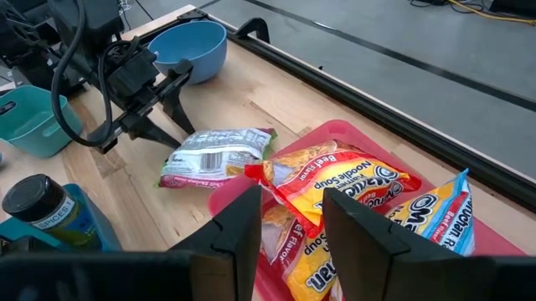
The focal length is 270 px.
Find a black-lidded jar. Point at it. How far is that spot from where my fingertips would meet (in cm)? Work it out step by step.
Where the fingertips would meet: at (294, 198), depth ≈ 10.9 cm
Black-lidded jar: at (39, 204), depth ≈ 26.1 cm
Ahead = object depth - fingertip depth = 26.1 - 10.9 = 15.2 cm
Right of the fingertips ≈ -23.1 cm
Down from the fingertips ≈ 3.2 cm
Distance = √(ahead² + right² + down²) = √(15.2² + (-23.1)² + 3.2²) = 27.8 cm
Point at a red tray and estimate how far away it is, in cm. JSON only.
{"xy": [337, 130], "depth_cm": 32.3}
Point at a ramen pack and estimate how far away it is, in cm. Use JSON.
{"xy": [330, 164], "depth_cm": 27.5}
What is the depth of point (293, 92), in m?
0.474
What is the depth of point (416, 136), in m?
0.364
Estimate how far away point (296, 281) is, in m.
0.236
